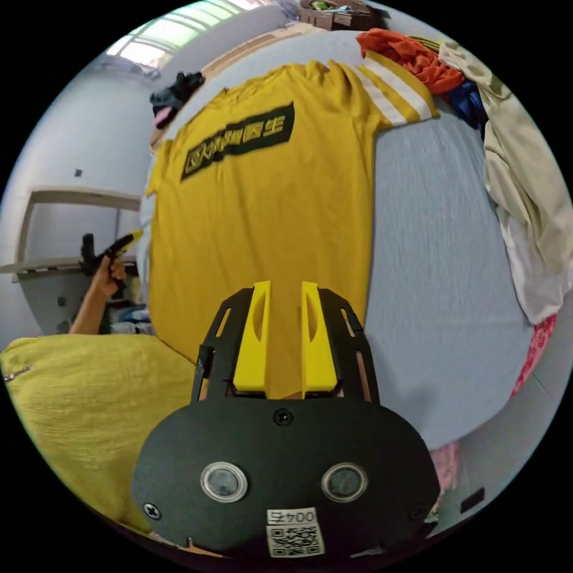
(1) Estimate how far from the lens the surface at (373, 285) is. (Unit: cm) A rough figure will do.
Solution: 20 cm
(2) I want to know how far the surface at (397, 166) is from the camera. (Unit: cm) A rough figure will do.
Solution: 16 cm
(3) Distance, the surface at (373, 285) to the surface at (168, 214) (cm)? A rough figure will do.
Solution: 50 cm
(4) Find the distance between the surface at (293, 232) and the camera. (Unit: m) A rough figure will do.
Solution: 0.23 m
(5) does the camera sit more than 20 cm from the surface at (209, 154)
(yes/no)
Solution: yes
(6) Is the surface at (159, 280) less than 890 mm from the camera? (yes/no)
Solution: yes
